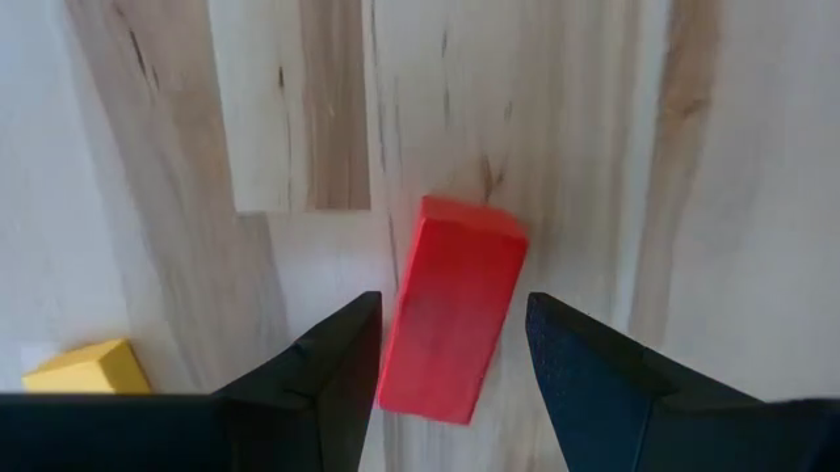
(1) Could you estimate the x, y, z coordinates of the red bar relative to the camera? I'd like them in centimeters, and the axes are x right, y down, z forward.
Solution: (1.2, 0.0, 10.8)
